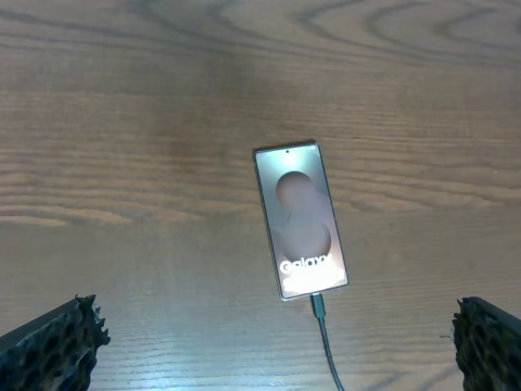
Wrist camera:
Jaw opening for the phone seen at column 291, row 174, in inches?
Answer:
The phone seen at column 291, row 174: about 3.0 in.
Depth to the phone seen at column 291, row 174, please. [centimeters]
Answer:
The phone seen at column 291, row 174 sits about 39.1 cm away.
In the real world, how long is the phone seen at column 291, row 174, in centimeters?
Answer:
It comes to about 16.4 cm.
